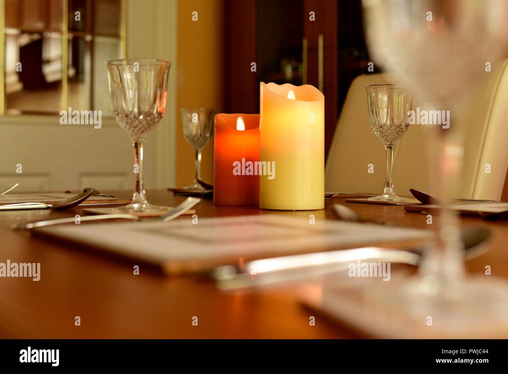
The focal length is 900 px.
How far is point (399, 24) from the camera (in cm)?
59.4
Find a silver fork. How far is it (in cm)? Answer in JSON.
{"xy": [99, 217], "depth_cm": 91.2}
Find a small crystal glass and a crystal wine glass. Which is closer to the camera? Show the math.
Small crystal glass: pixel (389, 125), depth ≈ 118.2 cm
Crystal wine glass: pixel (138, 110), depth ≈ 99.7 cm
Compare the depths: 99.7 < 118.2
Answer: crystal wine glass
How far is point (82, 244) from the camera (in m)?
0.758
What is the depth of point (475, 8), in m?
0.582
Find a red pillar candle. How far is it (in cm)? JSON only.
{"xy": [235, 159], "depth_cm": 113.5}
